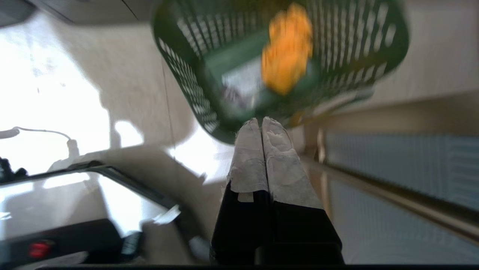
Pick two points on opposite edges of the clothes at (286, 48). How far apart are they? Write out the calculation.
Real size ~ 12.0 cm
Edge pixels: (267, 43), (311, 55)
Size in pixels = sqrt((311 - 267)**2 + (55 - 43)**2) = 46 px
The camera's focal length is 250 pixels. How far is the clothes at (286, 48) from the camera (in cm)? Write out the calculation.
Depth = focal length * real size / size in pixels = 250 * 12.0 / 46 = 65.2 cm
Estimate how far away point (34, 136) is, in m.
0.655
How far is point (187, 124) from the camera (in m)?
0.675
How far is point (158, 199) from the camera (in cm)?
47.9
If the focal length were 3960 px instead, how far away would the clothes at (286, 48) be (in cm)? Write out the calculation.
Depth = focal length * real size / size in pixels = 3960 * 12.0 / 46 = 1033.0 cm
